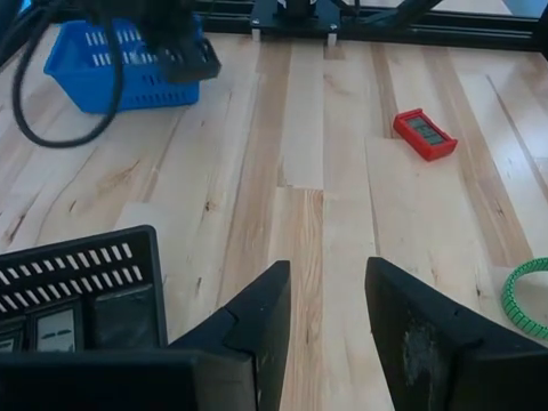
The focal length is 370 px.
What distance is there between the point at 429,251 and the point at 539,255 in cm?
9.4

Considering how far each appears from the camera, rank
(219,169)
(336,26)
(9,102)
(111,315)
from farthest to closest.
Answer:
(336,26) → (9,102) → (219,169) → (111,315)

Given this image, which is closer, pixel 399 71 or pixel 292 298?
pixel 292 298

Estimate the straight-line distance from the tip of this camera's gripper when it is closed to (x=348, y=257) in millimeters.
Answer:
195

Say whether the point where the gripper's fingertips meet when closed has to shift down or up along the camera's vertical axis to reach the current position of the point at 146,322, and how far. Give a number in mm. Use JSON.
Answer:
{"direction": "down", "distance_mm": 62}

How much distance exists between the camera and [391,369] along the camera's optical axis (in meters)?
0.084

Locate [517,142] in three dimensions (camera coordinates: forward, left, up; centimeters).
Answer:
(38.6, -26.7, 6.9)

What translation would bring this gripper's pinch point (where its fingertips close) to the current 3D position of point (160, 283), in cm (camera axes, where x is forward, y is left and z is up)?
(11.7, 8.5, -2.7)

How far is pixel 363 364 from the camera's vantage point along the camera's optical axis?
24.3 centimetres

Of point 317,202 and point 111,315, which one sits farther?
point 317,202

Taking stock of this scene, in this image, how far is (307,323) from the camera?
0.262m

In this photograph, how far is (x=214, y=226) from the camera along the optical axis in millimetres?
319

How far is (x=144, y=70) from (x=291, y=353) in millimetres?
314

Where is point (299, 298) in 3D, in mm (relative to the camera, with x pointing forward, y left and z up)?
(275, -19, -69)

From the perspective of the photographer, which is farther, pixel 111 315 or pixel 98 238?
pixel 111 315

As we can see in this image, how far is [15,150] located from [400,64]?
460 millimetres

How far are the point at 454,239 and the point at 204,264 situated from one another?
210 mm

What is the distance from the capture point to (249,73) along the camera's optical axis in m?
0.473

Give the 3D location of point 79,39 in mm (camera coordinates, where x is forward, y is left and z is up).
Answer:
(442, 225, 193)

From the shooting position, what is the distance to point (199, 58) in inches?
13.86

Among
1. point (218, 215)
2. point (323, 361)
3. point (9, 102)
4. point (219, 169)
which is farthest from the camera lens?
point (9, 102)

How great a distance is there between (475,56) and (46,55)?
0.582m

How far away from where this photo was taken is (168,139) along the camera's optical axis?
39.2 cm

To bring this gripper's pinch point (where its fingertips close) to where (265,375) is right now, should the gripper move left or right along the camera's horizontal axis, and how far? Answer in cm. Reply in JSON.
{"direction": "left", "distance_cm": 1.9}

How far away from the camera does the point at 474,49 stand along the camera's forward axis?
517mm

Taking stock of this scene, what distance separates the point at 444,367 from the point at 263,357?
0.030m

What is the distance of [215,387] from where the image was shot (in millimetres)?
39
